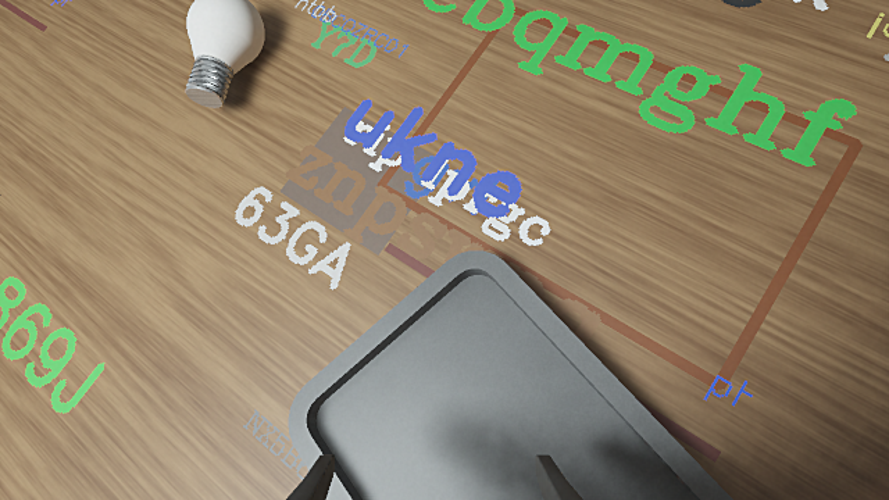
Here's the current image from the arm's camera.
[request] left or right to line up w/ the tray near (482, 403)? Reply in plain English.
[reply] The tray near (482, 403) lies to the gripper's right.
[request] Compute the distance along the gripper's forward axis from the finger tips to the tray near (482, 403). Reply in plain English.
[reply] For the fingertips to be even with the tray near (482, 403), the arm must advance 1.7 inches.
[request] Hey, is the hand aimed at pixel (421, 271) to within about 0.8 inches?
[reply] No.
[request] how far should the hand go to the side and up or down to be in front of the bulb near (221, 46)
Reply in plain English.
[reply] Relative to where the gripper currently aims, the bulb near (221, 46) lies 3.8 inches left and 5.4 inches up.
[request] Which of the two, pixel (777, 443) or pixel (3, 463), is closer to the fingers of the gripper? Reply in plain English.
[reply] Between pixel (777, 443) and pixel (3, 463), the end effector is closest to pixel (777, 443).
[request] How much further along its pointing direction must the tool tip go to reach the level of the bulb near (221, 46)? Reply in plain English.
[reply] Along the gripper's pointing direction, the bulb near (221, 46) lies ahead of the fingertips by 4.4 inches.
